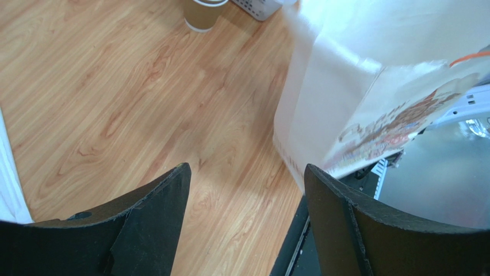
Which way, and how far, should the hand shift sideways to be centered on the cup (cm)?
Roughly 8.4 cm to the left for the cup.
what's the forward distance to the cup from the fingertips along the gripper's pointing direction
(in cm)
Approximately 37.9 cm.
